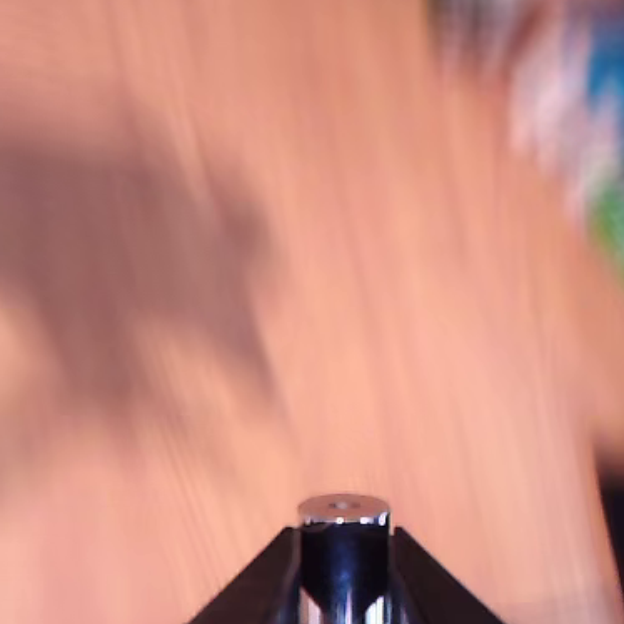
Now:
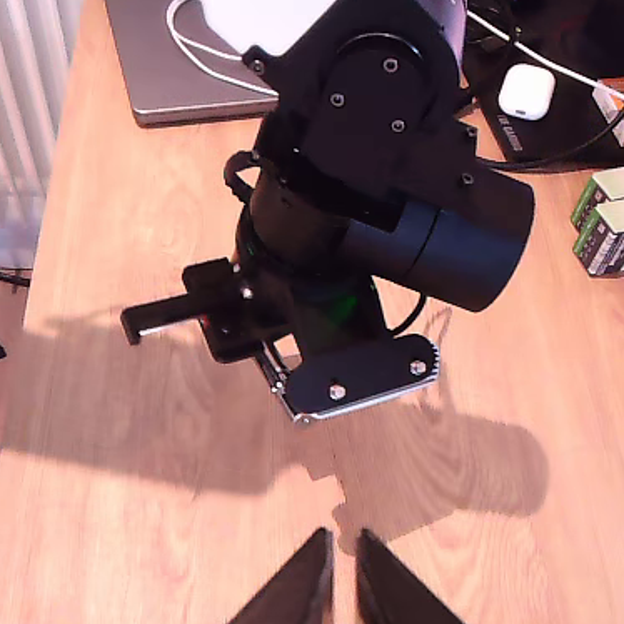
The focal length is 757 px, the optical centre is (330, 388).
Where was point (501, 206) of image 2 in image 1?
moved
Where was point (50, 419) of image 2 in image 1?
out of view
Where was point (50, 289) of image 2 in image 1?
out of view
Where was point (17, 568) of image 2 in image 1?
out of view
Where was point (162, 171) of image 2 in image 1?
out of view
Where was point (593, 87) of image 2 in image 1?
out of view
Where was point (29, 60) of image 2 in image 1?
out of view
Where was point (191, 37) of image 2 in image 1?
out of view
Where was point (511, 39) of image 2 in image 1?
out of view
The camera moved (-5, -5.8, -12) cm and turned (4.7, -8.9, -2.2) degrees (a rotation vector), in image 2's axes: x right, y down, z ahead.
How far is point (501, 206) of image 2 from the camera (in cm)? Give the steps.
Same point in image 1: it moved, so can't triangulate
Depth ≈ 31.8 cm
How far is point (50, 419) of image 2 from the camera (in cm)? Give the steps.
Same point in image 1: out of view, so can't triangulate
Depth ≈ 49.2 cm
